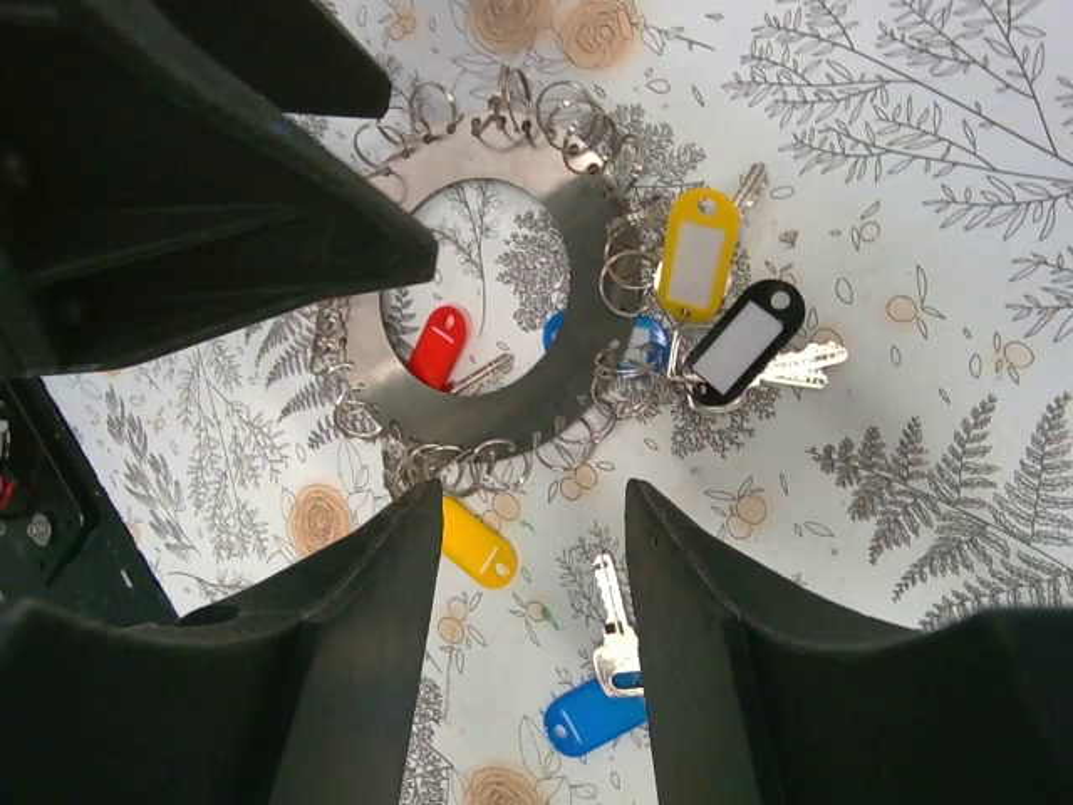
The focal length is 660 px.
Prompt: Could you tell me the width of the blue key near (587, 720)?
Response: Best guess: 2.2 cm.

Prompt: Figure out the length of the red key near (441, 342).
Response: Somewhere around 3.3 cm.

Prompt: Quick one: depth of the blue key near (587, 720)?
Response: It's about 24.8 cm away.

